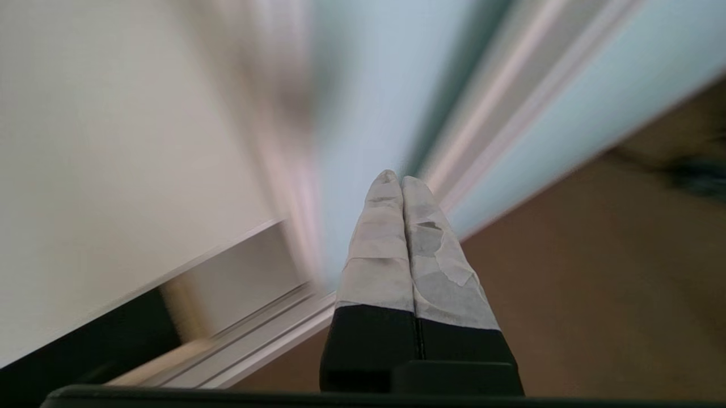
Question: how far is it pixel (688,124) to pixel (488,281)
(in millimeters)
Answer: 995 millimetres

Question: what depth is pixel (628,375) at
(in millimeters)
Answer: 898 millimetres

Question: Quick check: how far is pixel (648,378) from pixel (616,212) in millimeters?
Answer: 452 millimetres

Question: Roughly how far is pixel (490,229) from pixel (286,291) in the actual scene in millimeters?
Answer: 572 millimetres

